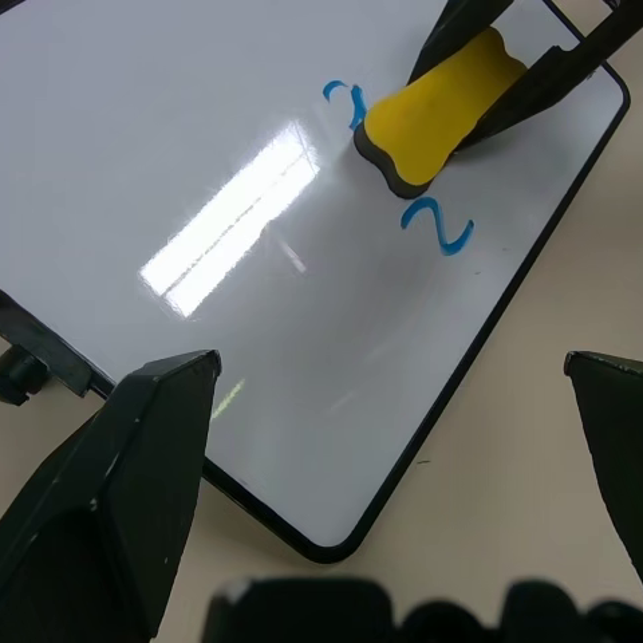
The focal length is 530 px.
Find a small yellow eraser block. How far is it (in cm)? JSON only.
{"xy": [410, 133], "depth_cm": 18.9}
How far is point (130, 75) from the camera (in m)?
0.18
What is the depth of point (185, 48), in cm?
18.9
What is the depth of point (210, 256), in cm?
17.6
